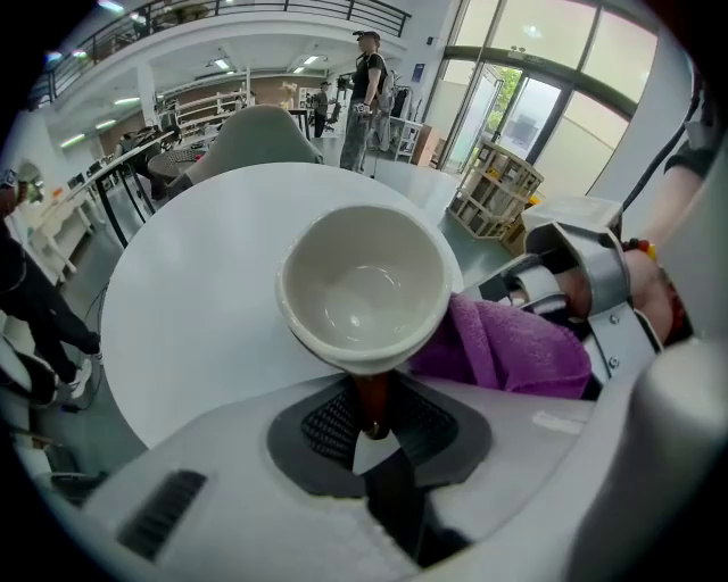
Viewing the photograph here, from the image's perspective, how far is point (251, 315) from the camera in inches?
5.84

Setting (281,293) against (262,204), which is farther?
(262,204)

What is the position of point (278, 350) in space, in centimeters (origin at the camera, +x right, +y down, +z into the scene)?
(-8.1, 5.6, 13.9)

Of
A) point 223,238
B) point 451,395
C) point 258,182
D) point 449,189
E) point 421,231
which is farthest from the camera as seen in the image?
point 449,189

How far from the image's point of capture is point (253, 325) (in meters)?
0.144

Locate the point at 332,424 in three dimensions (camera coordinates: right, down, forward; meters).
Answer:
(-0.018, 0.068, 0.072)

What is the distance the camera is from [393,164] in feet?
8.158

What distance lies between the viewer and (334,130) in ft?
9.468

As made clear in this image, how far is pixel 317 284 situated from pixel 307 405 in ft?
0.222

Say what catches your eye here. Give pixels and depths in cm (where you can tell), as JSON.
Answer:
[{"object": "purple cloth", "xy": [513, 348]}, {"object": "mug", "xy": [365, 284], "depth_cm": 11.1}, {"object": "round white table", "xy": [192, 284]}, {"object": "wooden rack", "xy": [496, 188], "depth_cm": 135.8}]

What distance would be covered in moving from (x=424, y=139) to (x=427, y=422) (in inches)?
143.33

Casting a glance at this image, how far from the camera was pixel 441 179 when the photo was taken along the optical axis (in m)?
2.555

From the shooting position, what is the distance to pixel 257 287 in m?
0.164

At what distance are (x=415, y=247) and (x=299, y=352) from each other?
12.9 cm

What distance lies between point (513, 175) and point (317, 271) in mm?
2033

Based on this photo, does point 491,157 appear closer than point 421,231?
No

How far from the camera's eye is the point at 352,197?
0.273m

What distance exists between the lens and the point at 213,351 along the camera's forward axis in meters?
0.122
